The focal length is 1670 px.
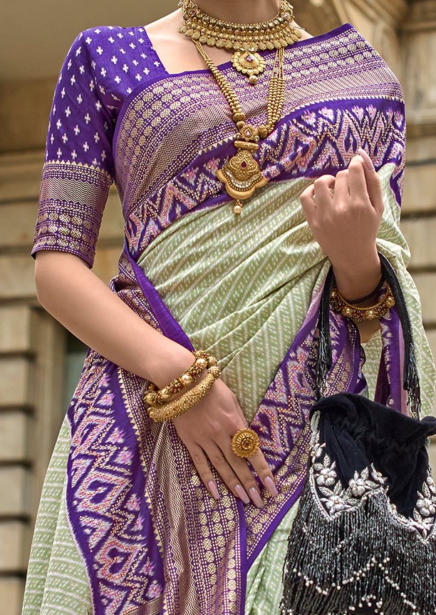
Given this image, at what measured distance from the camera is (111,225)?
37.8 feet

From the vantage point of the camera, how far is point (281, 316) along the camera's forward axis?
2.62 meters

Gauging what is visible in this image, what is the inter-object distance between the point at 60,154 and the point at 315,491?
707 mm

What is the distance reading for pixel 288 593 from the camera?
241 cm

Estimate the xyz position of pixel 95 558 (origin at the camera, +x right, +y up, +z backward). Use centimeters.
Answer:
(-19, -38, -257)

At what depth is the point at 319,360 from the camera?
2.61m

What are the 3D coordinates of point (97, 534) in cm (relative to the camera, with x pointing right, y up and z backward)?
(-19, -35, -259)

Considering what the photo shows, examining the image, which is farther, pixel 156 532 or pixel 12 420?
pixel 12 420

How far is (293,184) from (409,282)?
24 centimetres

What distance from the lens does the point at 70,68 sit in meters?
2.78

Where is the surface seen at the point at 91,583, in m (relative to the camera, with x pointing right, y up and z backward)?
(-0.19, -0.42, -2.56)

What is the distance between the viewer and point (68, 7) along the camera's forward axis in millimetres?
10659

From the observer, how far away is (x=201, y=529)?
257 cm

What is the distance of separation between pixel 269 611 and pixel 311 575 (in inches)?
5.1

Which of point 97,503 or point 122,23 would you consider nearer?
point 97,503

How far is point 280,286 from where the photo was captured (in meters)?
2.64

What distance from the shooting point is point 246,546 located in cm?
253

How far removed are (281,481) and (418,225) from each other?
8.39m

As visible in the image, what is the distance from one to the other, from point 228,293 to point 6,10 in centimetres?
850

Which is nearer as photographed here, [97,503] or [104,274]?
[97,503]

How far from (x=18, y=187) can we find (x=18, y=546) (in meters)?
2.51
